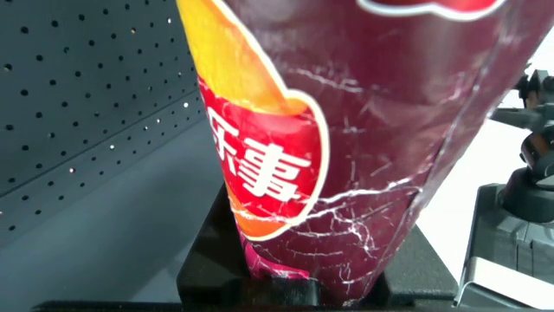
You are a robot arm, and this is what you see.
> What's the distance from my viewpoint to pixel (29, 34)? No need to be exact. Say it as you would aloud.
Two hundred thirty-six millimetres
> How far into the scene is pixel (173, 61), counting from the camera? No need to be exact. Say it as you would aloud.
Three hundred seventy-five millimetres
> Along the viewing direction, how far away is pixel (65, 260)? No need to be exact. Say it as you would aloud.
Two hundred seventy-five millimetres
